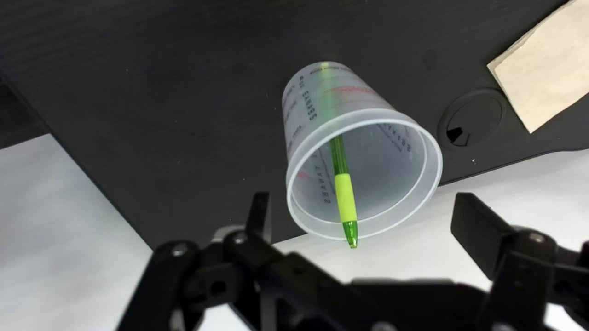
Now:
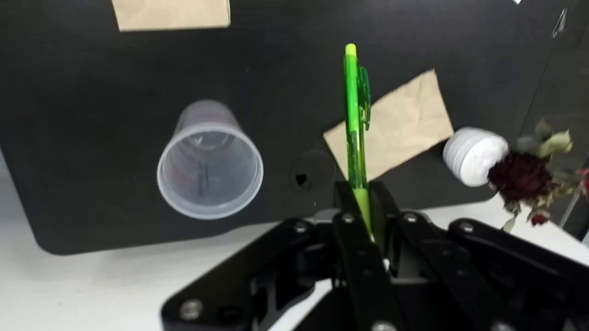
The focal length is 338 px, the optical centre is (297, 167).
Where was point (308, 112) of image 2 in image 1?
[464, 37]
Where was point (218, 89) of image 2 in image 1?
[329, 40]
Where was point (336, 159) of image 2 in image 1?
[507, 95]
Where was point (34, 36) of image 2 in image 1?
[79, 37]
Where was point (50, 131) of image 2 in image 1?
[139, 150]
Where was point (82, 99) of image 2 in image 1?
[161, 103]
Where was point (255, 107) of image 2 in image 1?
[384, 52]
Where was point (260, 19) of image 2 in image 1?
out of view
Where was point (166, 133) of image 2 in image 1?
[271, 118]
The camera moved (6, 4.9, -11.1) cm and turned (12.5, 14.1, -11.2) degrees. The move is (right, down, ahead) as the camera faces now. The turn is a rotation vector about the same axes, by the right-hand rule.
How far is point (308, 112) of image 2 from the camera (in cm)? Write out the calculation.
In image 1: (464, 37)
Lens distortion: small
Corrected for the turn = (464, 37) rotated by (-12.5, -14.1, 11.2) degrees = (377, 146)
Shift in x = 377 - 308 = 69 px
Pixels from centre = 377 - 297 = 80 px
Depth = (focal length · move right - pixels from centre · move ahead) / shift = (338 · 6 - 80 · (-11.1)) / 69 = (2028 - (-888)) / 69 = 2916 / 69 = 42.3 cm
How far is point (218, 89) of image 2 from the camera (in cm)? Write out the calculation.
In image 1: (329, 40)
Lens distortion: small
Corrected for the turn = (329, 40) rotated by (-12.5, -14.1, 11.2) degrees = (262, 119)
Shift in x = 262 - 218 = 44 px
Pixels from centre = 262 - 297 = -35 px
Depth = (focal length · move right - pixels from centre · move ahead) / shift = (338 · 6 - (-35) · (-11.1)) / 44 = (2028 - 388.5) / 44 = 1639.5 / 44 = 37.3 cm
